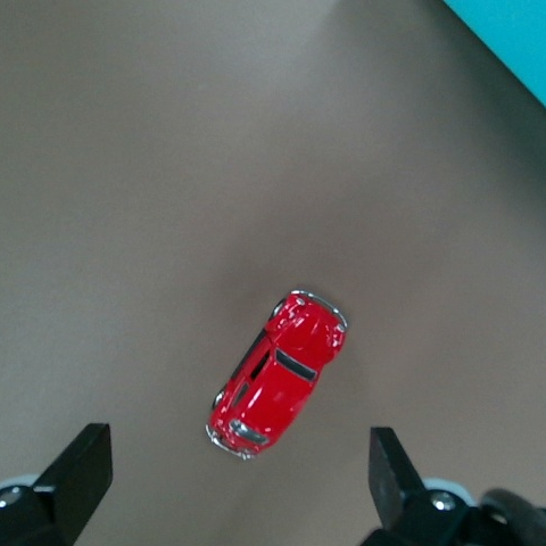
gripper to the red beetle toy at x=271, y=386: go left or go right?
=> Easy: right.
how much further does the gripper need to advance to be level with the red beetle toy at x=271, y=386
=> Around 9.0 centimeters to go.
